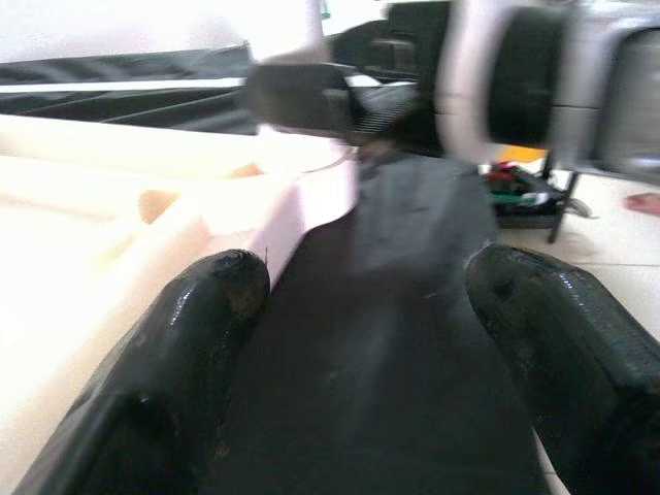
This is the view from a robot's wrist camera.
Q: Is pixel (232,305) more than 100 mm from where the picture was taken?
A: No.
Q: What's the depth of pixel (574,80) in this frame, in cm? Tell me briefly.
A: The depth of pixel (574,80) is 12.4 cm.
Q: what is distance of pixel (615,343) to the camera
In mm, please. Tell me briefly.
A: The distance from the camera to pixel (615,343) is 60 mm.
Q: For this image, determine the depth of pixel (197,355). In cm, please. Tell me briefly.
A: Pixel (197,355) has a depth from the camera of 6.6 cm.
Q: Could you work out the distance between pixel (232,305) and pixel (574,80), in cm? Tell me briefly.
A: The distance from pixel (232,305) to pixel (574,80) is 12.0 cm.
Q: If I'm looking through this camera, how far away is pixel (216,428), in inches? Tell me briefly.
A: Looking through the camera, pixel (216,428) is about 2.7 in away.
